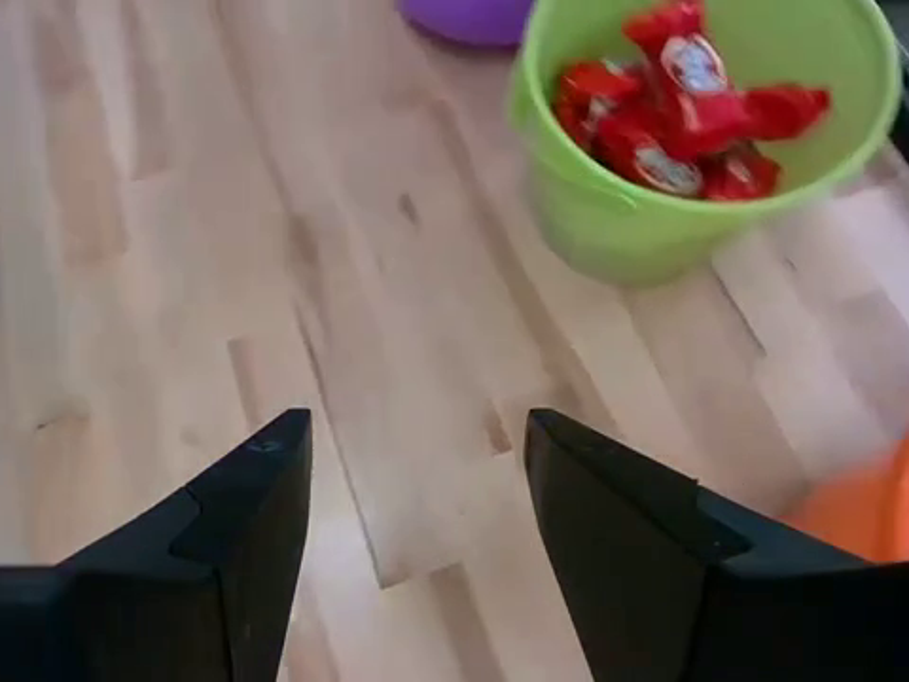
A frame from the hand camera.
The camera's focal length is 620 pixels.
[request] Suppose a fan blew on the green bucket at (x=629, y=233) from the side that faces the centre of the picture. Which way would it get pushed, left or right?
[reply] right
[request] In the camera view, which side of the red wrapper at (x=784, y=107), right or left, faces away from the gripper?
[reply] right
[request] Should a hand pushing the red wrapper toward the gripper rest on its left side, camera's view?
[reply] no
